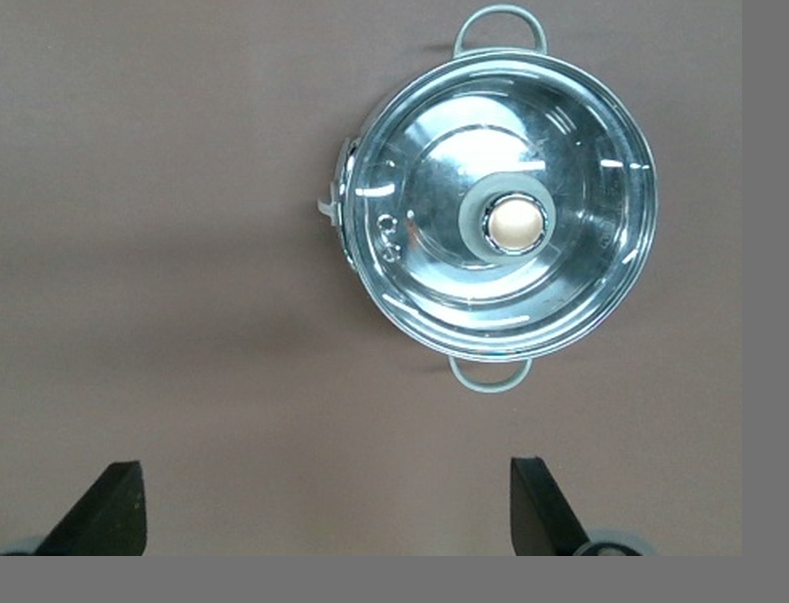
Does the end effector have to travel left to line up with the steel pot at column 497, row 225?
nope

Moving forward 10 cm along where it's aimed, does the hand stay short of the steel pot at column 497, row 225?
yep

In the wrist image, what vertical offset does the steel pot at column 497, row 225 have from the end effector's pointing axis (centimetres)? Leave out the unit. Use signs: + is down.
-4.2

